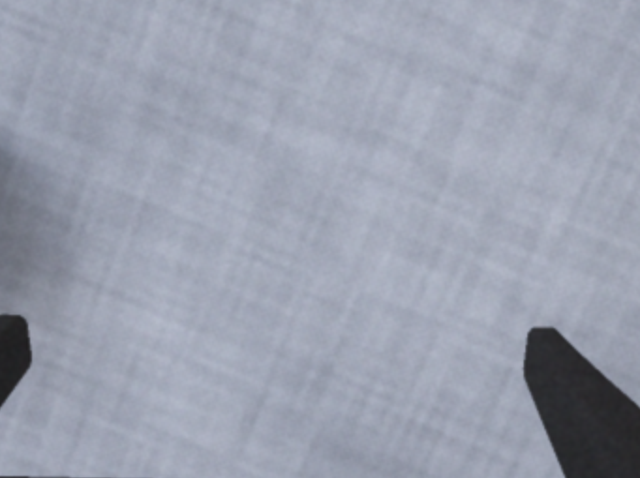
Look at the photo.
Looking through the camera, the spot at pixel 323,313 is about 18 cm away.
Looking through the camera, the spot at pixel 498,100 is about 17 cm away.
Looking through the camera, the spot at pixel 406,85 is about 17 cm away.
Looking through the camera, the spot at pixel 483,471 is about 18 cm away.
